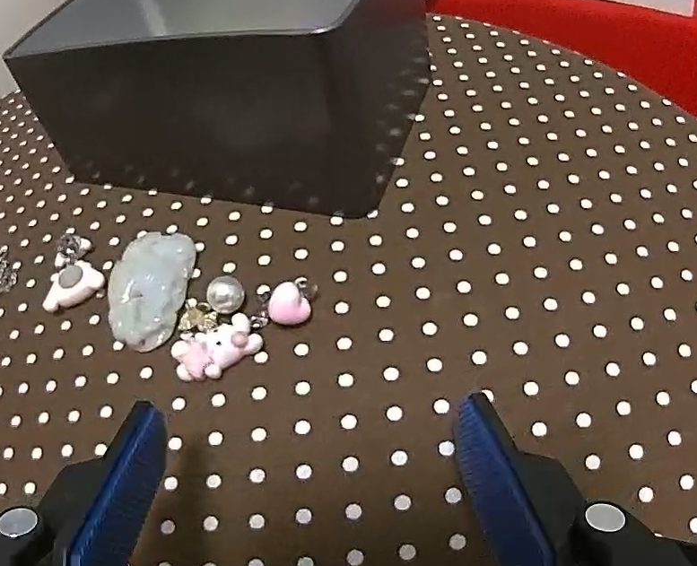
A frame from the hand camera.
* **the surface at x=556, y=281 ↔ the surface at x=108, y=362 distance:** 14 centimeters
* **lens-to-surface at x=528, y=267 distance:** 16 centimeters
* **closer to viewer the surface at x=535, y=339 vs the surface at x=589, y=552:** the surface at x=589, y=552
